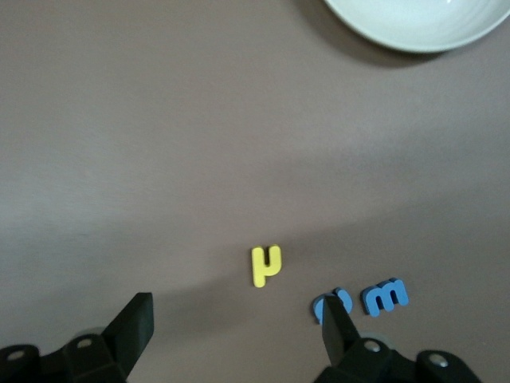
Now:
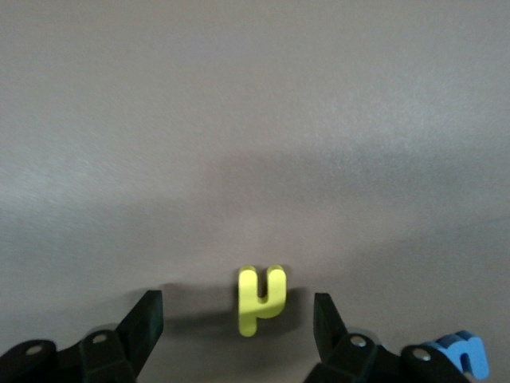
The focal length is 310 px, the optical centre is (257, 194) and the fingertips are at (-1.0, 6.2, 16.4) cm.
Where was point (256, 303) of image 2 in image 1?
[263, 267]
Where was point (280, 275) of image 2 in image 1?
[277, 250]
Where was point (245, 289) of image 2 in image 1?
[256, 258]
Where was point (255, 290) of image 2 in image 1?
[262, 258]
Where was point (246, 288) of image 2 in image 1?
[256, 258]
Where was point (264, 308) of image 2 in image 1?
[268, 270]
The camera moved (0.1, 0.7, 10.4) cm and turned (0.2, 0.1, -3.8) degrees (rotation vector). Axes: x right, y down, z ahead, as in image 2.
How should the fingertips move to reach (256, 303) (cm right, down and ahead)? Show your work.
Match in image 1: (263, 267)
Lens distortion: small
With the camera's turn undone = (263, 267) rotated by (-0.2, -0.1, 3.8) degrees = (258, 268)
Shift in y = 268 - 303 = -35 px
Pixels from centre = 268 - 194 = 74 px
Depth = (focal length * move down - pixels from centre * move ahead) / shift = (310 * 0.7 - 74 * 10.4) / (-35) = (217 - 769.6) / (-35) = -552.6 / (-35) = 15.8 cm
Right of the camera = (x - centre x) * depth / focal length = (256 - 257) * 15.8 / 310 = -0.1 cm
Down from the camera = (y - centre y) * depth / focal length = (303 - 194) * 15.8 / 310 = 5.6 cm
Offset = (right, down, depth) - fingertips = (-0.1, 5.6, 15.8) - (-1.0, 6.2, 16.4) = (0.9, -0.6, -0.6) cm
If I closed now, would that point be between the fingertips? yes
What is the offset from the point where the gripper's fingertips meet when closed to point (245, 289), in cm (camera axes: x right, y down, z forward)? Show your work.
Match in image 1: (256, 258)
Lens distortion: small
With the camera's turn undone = (256, 258) rotated by (-0.2, -0.1, 3.8) degrees = (251, 259)
Shift in y = 259 - 289 = -30 px
Pixels from centre = 259 - 194 = 65 px
Depth = (focal length * move down - pixels from centre * move ahead) / shift = (310 * 0.7 - 65 * 10.4) / (-30) = (217 - 676) / (-30) = -459 / (-30) = 15.3 cm
Right of the camera = (x - centre x) * depth / focal length = (245 - 257) * 15.3 / 310 = -0.6 cm
Down from the camera = (y - centre y) * depth / focal length = (289 - 194) * 15.3 / 310 = 4.7 cm
Offset = (right, down, depth) - fingertips = (-0.6, 4.7, 15.3) - (-1.0, 6.2, 16.4) = (0.4, -1.5, -1.1) cm
If I closed now, would that point be between the fingertips? maybe
